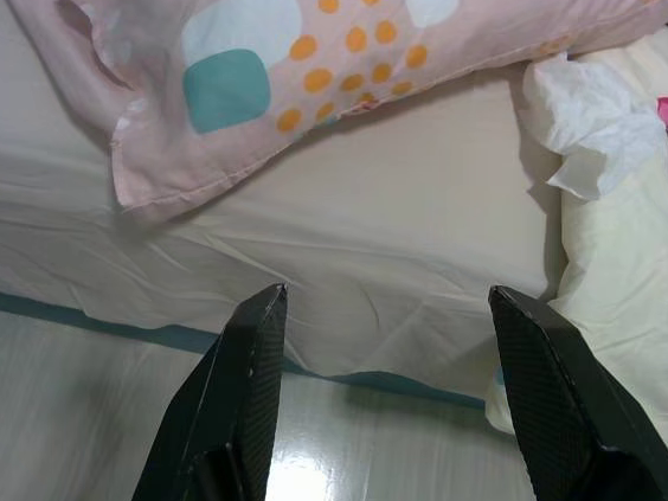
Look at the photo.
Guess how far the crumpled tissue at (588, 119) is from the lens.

36.9 cm

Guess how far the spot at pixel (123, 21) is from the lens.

28.8 cm

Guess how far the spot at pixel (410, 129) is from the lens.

38.4 cm

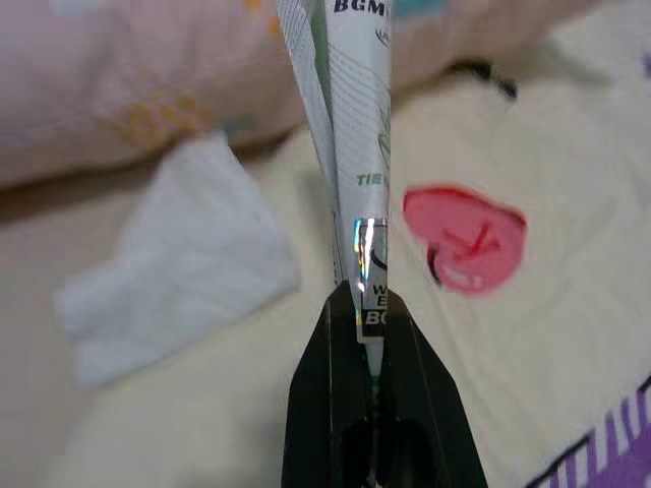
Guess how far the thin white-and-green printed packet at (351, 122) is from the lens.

8.3 cm

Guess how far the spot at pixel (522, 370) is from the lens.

18.0 cm

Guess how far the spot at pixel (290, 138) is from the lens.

25.5 cm

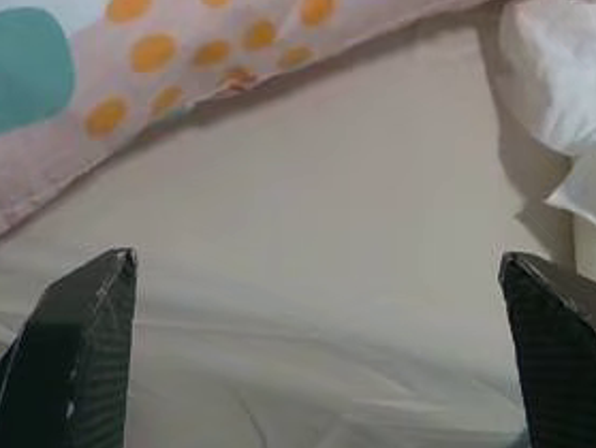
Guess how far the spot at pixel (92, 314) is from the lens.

9.0 cm

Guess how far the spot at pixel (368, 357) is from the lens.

37.8 cm

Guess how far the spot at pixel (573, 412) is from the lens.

9.3 cm

